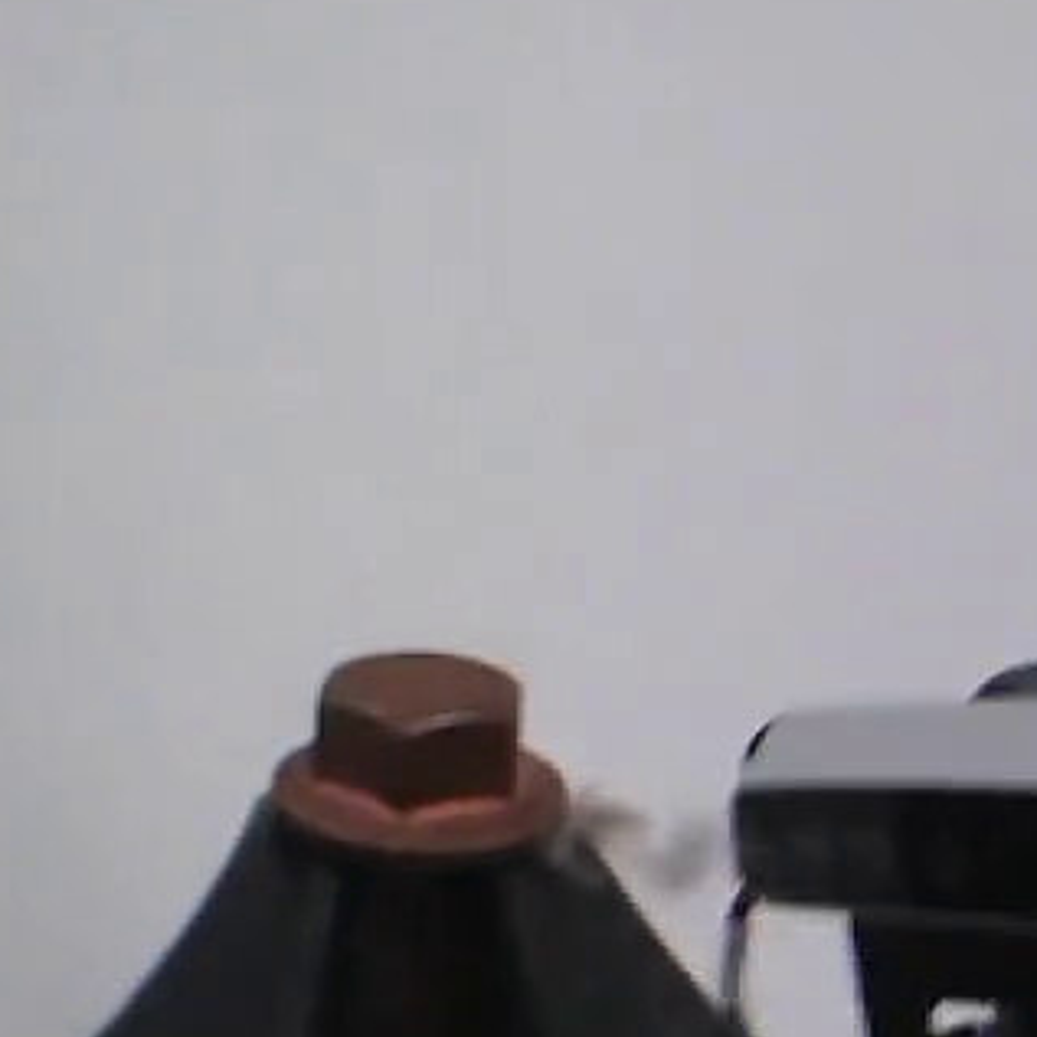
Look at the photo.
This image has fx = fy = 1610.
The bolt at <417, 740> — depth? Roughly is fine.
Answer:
About 0.11 m.
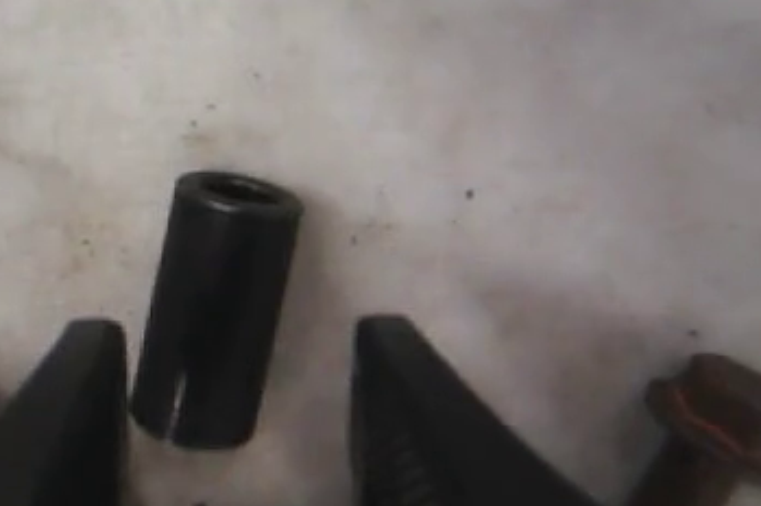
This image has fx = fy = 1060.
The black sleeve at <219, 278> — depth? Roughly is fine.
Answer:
About 0.14 m.
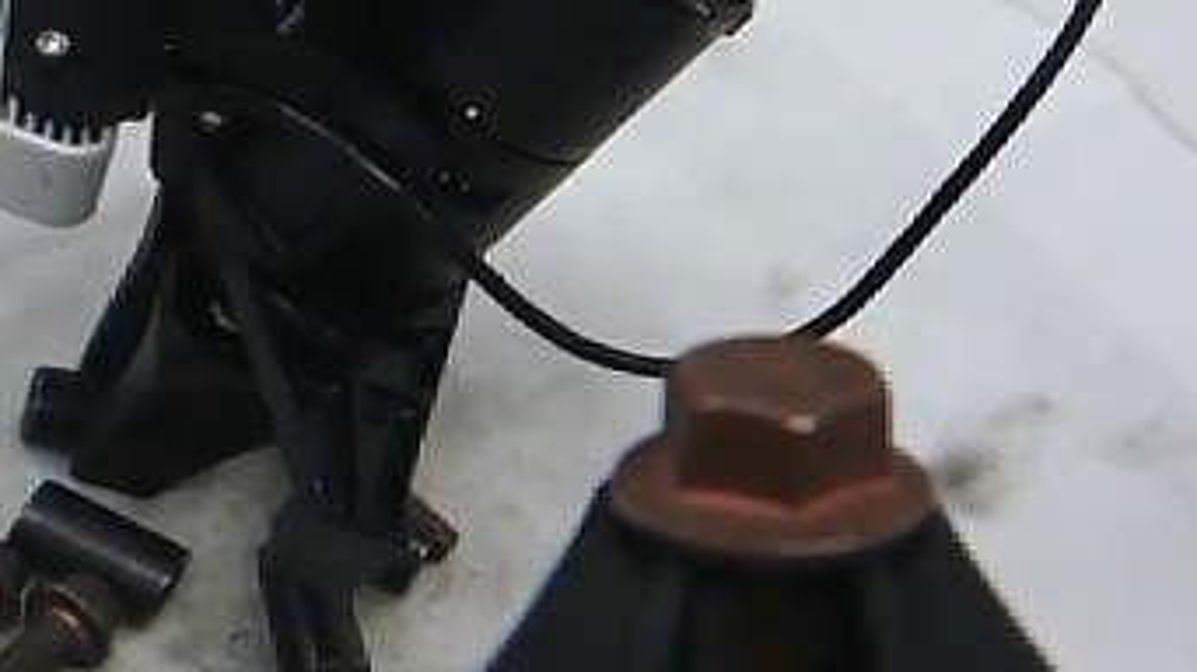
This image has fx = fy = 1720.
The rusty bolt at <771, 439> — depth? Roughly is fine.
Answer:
About 0.10 m.
